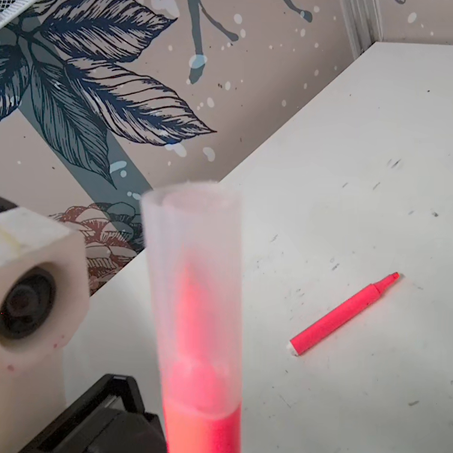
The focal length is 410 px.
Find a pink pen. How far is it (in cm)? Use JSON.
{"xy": [208, 423], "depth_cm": 7.2}
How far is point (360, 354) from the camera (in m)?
0.360
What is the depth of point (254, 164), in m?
0.632
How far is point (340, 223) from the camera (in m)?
0.469
